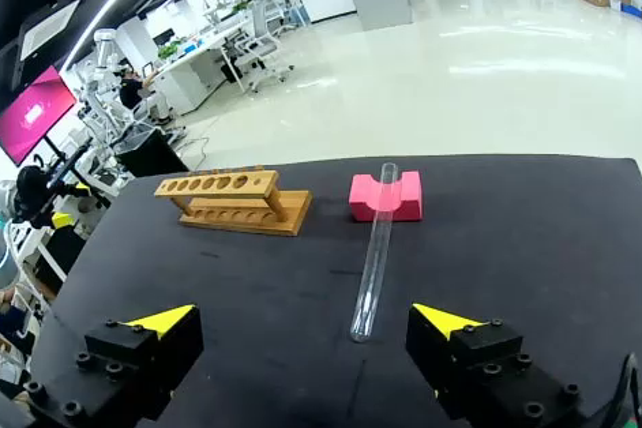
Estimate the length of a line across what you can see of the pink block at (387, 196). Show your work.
Actual span ≈ 8.1 cm
Edges: (349, 197), (421, 196)
Apparent span = sqrt((421 - 349)^2 + (197 - 196)^2) = 72 px
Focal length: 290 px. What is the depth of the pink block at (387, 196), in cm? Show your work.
Distance from the camera = focal length * actual span / apparent span = 290 * 8.1 / 72 = 32.6 cm
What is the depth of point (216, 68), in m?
3.72
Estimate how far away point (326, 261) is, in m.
0.33
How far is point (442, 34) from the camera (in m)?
2.49
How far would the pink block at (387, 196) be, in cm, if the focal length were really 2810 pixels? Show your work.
Distance from the camera = focal length * actual span / apparent span = 2810 * 8.1 / 72 = 316.1 cm
